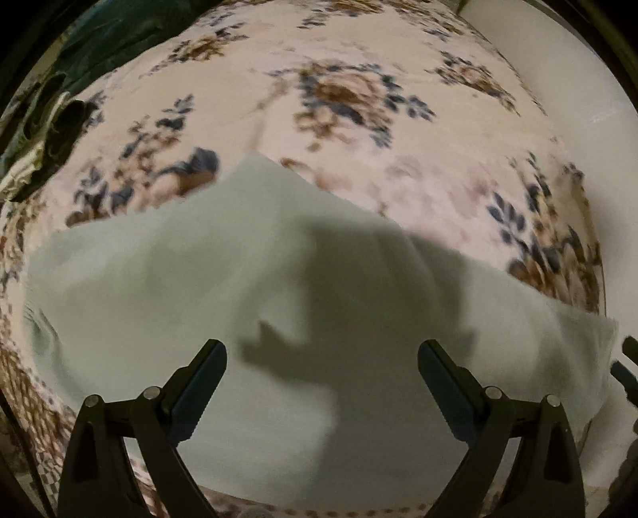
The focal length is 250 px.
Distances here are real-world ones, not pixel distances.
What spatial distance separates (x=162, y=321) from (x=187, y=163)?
16.4 centimetres

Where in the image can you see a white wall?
[578,100]

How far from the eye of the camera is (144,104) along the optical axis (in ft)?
0.805

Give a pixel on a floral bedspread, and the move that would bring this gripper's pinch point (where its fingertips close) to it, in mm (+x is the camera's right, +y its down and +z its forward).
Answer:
(339, 92), offset (24, -256, 115)

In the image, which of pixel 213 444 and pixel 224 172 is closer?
pixel 213 444

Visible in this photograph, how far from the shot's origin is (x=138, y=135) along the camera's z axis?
0.229m

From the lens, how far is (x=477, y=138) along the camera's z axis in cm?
24.2

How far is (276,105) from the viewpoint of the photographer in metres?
0.239

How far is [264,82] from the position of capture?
0.251 metres

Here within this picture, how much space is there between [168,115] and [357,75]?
0.268 meters

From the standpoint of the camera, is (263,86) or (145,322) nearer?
(145,322)

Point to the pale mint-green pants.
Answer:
[247,287]

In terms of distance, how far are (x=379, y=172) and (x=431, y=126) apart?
0.384 feet

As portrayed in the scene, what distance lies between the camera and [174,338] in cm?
17.9

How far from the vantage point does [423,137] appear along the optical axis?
234mm

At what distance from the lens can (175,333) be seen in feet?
0.590

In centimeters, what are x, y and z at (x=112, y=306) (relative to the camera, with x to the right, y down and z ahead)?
(-21.3, 3.8, 18.0)

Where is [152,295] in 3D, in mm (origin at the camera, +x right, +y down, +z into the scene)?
(-155, 23, 185)

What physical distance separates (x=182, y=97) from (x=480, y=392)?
1.406 feet
